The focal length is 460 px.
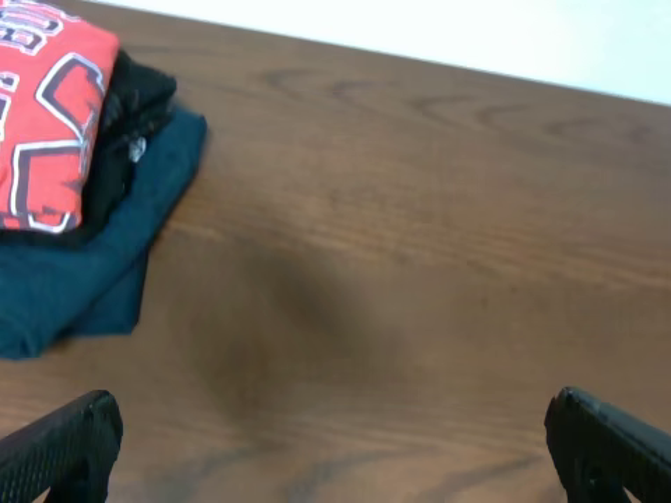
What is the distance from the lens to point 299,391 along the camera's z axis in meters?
0.381

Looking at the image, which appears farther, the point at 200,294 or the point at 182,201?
the point at 182,201

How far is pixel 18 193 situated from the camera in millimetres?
306

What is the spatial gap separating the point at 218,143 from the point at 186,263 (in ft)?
0.514

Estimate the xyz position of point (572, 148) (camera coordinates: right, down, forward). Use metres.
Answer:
(0.319, -0.138, 0.608)

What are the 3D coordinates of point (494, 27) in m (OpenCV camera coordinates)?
(0.214, -0.303, 0.610)

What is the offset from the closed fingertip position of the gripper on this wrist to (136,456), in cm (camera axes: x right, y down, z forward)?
(-14.8, 11.9, 24.1)

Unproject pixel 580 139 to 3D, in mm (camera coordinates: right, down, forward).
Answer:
(338, -155, 622)

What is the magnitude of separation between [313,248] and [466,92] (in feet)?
1.134

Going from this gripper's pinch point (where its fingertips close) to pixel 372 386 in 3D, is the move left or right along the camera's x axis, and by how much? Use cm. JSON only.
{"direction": "right", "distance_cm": 3.3}

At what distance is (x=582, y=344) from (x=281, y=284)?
30.5 cm

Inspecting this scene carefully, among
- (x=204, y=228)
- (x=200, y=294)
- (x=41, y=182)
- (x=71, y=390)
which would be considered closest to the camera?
(x=41, y=182)

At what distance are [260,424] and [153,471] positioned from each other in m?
0.084

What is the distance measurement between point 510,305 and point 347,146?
0.256 metres

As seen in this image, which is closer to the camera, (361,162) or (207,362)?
(207,362)

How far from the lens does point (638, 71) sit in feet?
2.171

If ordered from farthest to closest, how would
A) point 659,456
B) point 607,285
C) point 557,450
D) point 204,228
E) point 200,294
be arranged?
1. point 607,285
2. point 204,228
3. point 200,294
4. point 557,450
5. point 659,456

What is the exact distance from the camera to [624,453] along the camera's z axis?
7.2 cm

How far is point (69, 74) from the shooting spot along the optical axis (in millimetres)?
335

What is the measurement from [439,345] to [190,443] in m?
0.231

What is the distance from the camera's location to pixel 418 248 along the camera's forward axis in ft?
1.574

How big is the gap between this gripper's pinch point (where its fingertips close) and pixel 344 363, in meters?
0.313

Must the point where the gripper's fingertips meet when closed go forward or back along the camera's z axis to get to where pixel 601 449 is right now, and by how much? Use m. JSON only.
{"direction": "back", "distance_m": 0.018}

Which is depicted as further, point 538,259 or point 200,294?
point 538,259

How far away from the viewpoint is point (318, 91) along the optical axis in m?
0.582

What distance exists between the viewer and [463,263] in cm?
48.0

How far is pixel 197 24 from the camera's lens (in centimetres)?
61.2
